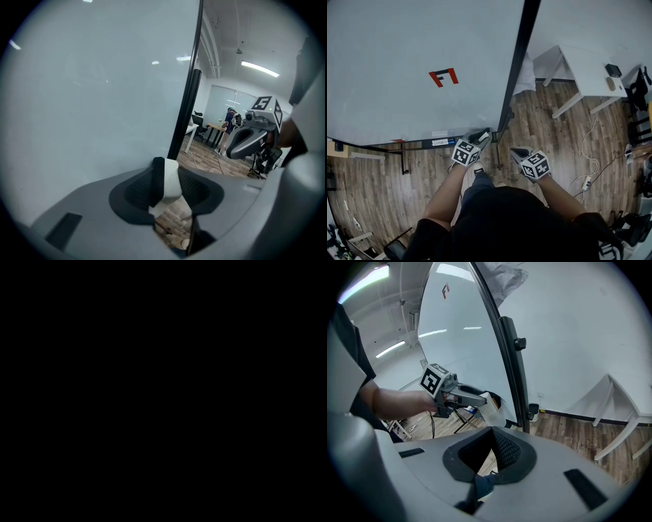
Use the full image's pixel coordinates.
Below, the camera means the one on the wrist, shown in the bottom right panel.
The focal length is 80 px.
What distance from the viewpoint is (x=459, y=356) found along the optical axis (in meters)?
0.282

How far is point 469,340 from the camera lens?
204 mm

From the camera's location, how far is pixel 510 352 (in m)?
0.141

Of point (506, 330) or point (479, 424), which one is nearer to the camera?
point (506, 330)

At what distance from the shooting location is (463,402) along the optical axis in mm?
200

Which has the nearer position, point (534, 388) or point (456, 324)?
point (456, 324)

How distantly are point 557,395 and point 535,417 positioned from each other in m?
0.458

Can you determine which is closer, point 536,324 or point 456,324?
point 456,324

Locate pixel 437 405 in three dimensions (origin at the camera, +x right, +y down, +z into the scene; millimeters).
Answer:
(-147, 42, 184)

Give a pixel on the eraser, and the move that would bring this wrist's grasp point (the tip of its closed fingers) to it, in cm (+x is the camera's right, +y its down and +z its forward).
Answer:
(490,407), offset (0.5, 0.3, 13.1)

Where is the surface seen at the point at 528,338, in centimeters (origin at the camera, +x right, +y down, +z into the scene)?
(42.8, -60.1, 73.6)

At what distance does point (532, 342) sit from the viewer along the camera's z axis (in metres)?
0.735

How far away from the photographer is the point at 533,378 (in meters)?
0.967

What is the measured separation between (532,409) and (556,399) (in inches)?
15.24

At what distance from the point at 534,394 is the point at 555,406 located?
1.269 ft

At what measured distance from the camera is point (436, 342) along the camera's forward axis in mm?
360

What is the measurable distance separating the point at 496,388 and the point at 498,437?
0.174 meters

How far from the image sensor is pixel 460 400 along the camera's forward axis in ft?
0.648
